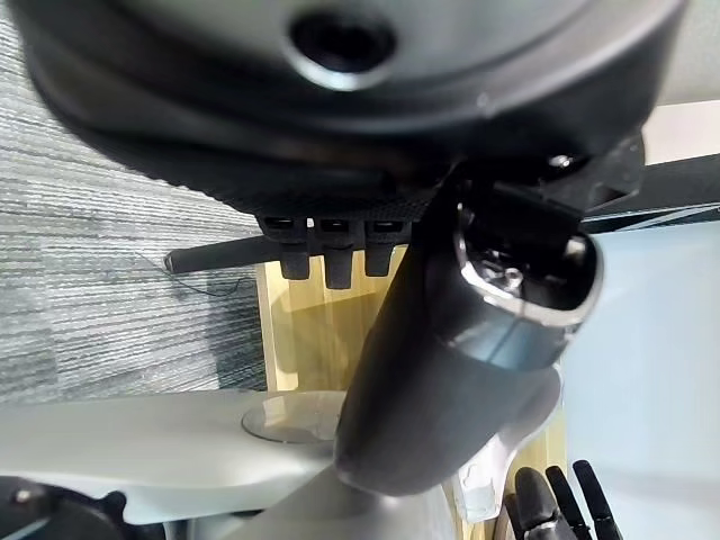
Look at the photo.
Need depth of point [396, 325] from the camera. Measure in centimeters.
approximately 6.3 cm

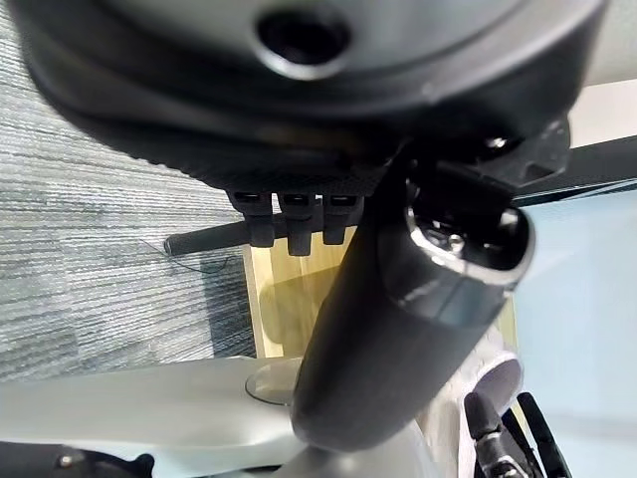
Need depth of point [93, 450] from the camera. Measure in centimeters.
approximately 10.5 cm

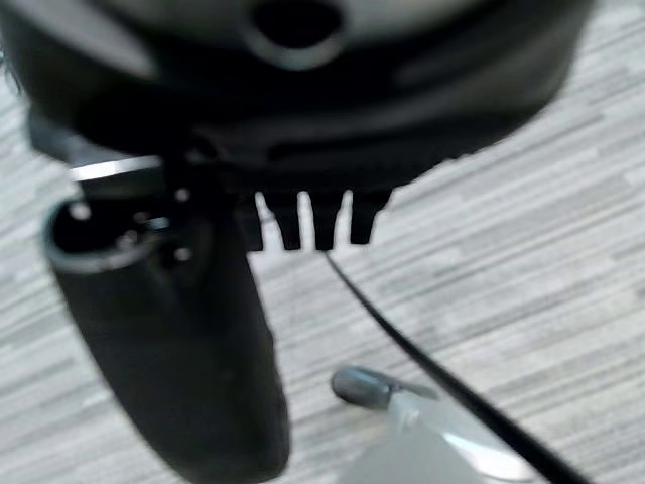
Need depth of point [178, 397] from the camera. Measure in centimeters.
approximately 6.7 cm

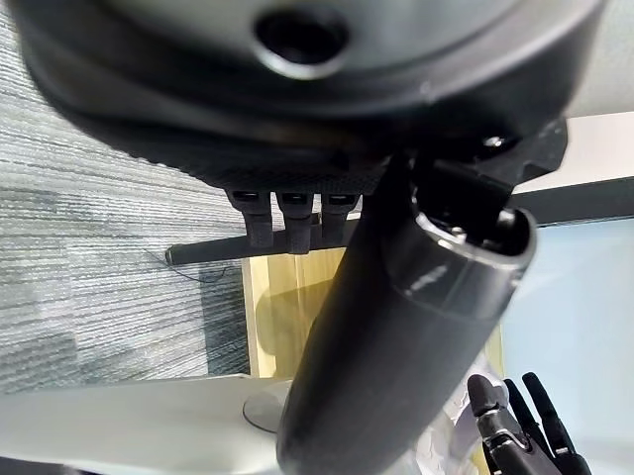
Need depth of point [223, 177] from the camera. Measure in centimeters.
approximately 7.2 cm

